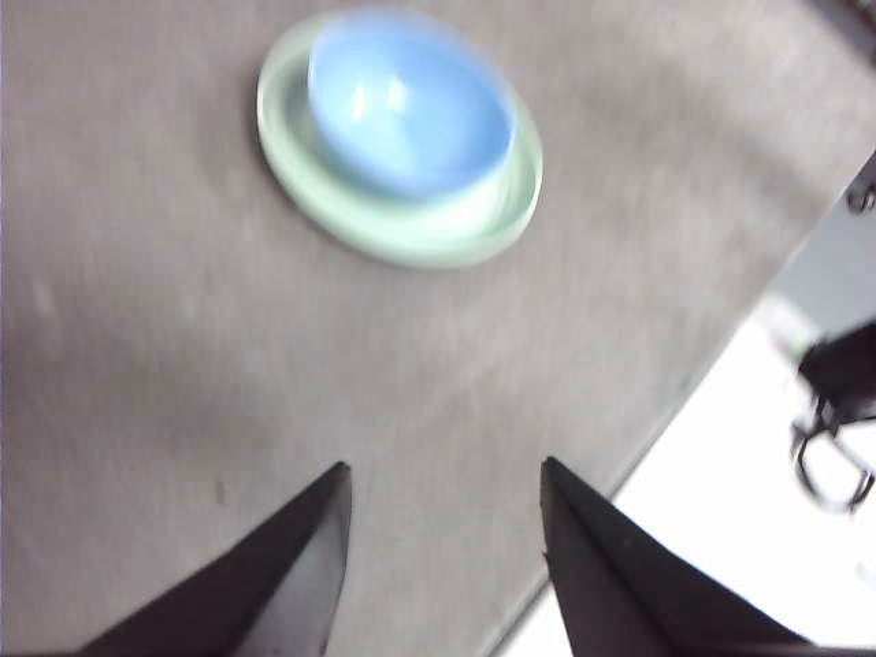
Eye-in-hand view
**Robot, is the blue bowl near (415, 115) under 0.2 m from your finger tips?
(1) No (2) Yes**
(1)

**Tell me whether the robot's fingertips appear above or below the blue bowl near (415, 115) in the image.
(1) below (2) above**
(1)

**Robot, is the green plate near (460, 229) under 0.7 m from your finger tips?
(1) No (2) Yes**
(2)

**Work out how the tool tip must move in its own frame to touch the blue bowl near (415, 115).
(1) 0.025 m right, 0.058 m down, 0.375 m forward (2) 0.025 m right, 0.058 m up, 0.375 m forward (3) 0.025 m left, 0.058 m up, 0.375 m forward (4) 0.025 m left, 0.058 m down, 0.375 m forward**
(3)

